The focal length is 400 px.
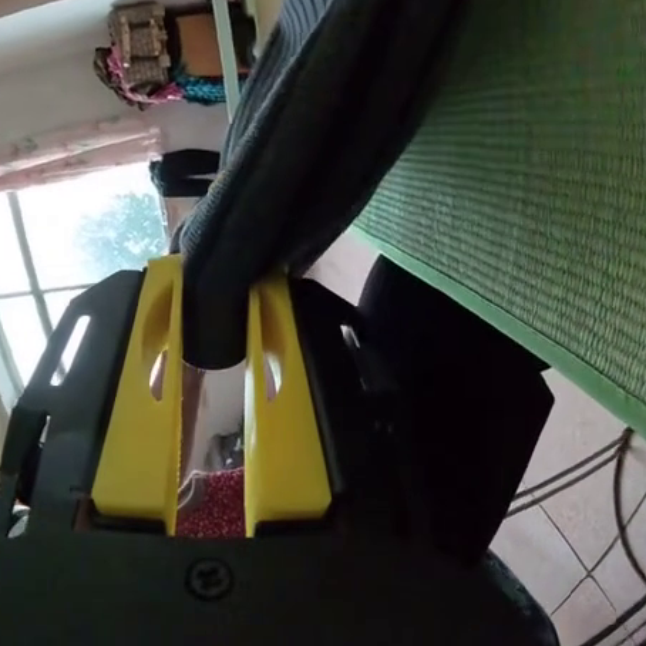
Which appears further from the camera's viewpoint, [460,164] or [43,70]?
[43,70]

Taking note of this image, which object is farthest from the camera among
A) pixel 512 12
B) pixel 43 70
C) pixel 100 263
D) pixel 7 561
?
pixel 100 263

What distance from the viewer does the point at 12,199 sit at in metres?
2.48

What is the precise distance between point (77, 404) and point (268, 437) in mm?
37

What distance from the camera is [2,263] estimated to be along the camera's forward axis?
2.71m

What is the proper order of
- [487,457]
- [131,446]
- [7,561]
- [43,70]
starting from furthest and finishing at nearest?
[43,70], [487,457], [131,446], [7,561]

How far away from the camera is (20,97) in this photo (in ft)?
6.58

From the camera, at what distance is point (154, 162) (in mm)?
2567

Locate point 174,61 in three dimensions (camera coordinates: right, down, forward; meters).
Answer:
(-0.750, -1.428, 1.775)

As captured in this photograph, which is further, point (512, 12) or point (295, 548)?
point (512, 12)

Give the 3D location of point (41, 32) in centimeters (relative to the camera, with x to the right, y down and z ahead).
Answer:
(-151.9, -166.7, 148.6)

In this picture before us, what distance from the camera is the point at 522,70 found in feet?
0.50

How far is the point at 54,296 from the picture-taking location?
2993 mm

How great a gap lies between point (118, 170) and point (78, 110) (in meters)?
0.56

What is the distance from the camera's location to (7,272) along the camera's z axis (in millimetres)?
2764

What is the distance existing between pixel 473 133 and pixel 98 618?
0.24 meters

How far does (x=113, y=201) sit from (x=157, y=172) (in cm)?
51.3

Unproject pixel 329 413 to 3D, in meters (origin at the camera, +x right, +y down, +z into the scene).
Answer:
(0.002, 0.018, 0.080)

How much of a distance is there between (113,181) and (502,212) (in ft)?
10.38

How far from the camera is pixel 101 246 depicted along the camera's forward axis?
291.2 cm

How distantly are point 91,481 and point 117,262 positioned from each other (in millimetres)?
3434

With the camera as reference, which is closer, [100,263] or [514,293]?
[514,293]

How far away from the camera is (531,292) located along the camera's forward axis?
0.18 meters
